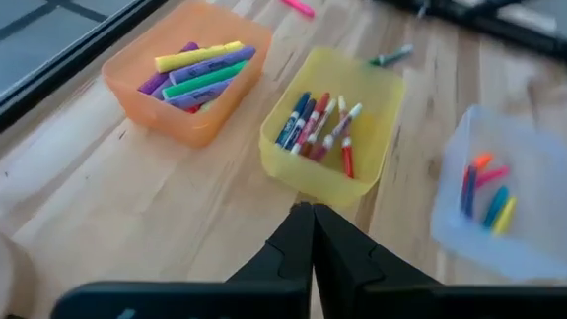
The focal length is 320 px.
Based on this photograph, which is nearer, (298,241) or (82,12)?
(298,241)

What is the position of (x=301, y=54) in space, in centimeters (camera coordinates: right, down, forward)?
(2.8, -16.7, 51.0)

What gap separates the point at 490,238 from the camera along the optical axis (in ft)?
0.978

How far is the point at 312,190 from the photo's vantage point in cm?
34.8

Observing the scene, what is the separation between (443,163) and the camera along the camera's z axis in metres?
0.420

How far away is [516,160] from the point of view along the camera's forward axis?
0.428 metres

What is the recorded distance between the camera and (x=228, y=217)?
33.2 cm

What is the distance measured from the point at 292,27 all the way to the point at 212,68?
8.17 inches

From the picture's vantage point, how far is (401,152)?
1.388ft

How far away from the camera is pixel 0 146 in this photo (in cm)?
33.9

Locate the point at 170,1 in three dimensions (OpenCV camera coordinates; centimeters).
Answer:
(-18.9, -26.4, 53.5)

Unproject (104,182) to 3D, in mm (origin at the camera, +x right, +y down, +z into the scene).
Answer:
(-187, 24, 333)

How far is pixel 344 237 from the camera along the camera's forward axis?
3.06 inches

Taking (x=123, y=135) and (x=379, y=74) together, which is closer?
(x=123, y=135)

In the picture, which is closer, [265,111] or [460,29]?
[265,111]

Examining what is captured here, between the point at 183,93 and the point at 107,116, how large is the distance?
0.095 m

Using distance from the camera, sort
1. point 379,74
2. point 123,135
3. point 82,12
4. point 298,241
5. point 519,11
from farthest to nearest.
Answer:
point 82,12 > point 519,11 > point 379,74 > point 123,135 > point 298,241

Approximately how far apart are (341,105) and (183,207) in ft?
0.816

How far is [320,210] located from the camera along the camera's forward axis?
0.323 ft

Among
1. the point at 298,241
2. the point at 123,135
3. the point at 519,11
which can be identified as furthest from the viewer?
the point at 519,11

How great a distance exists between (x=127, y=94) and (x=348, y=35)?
389 millimetres

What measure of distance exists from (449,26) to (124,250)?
2.266 feet

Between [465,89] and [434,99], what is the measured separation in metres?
0.078
